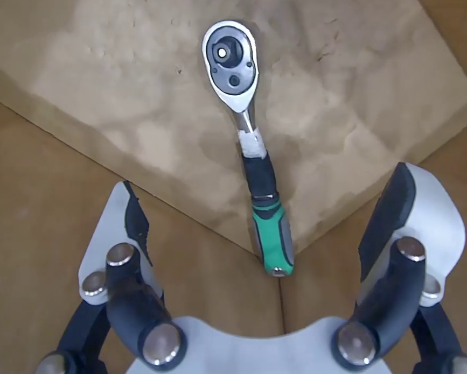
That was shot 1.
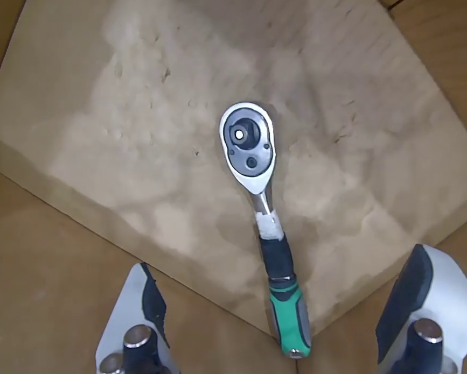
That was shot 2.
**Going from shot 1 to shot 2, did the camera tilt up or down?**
up

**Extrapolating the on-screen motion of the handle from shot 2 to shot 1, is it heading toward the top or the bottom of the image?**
the top

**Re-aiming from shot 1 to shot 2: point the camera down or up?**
up

